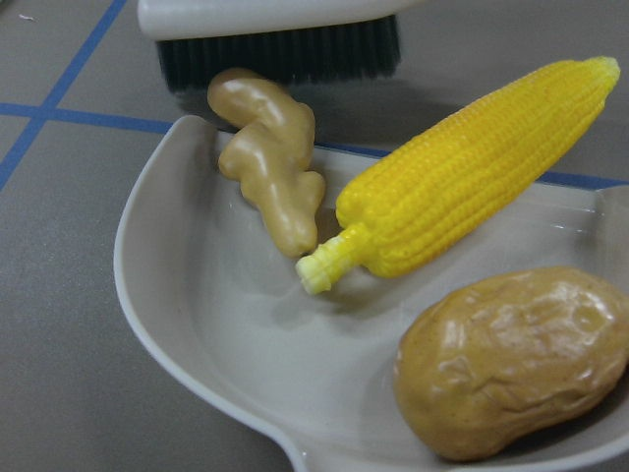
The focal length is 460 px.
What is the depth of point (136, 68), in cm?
30.7
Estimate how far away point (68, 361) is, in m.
0.203
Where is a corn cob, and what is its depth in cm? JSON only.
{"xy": [423, 197], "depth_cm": 19.3}
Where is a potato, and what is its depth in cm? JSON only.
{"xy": [518, 353], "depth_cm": 15.0}
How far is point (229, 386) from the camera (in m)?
0.196
